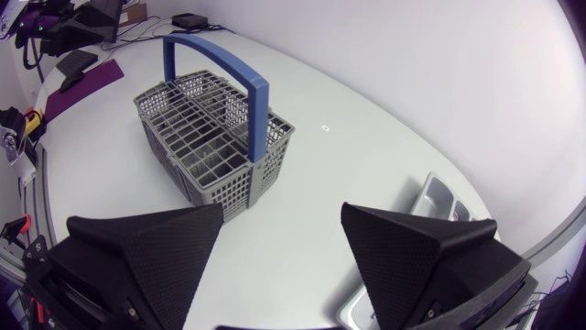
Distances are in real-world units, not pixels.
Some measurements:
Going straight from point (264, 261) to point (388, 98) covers 603 millimetres.
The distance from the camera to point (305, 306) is 227 millimetres.
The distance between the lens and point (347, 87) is 662 millimetres.
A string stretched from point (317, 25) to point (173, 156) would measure 662 millimetres.
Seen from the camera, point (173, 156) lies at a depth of 202 millimetres.
